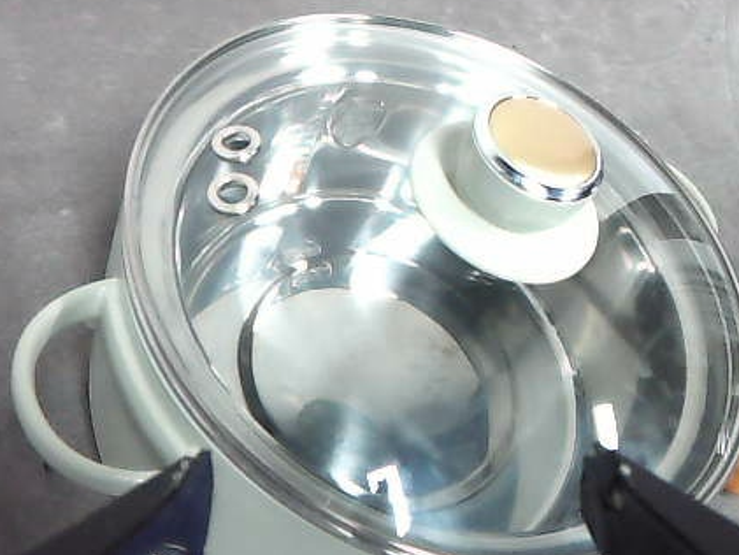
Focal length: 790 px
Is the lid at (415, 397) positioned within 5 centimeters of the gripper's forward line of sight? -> No
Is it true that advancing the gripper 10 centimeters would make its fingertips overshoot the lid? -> No
